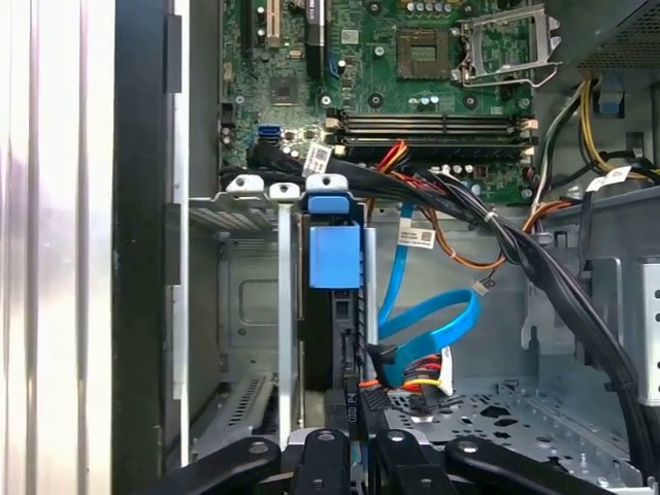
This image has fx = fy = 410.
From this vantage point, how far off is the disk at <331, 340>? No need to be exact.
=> 18 cm
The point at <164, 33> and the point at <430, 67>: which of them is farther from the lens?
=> the point at <430, 67>
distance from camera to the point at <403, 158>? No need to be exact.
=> 25 cm
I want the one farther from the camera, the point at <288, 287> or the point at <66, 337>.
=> the point at <66, 337>
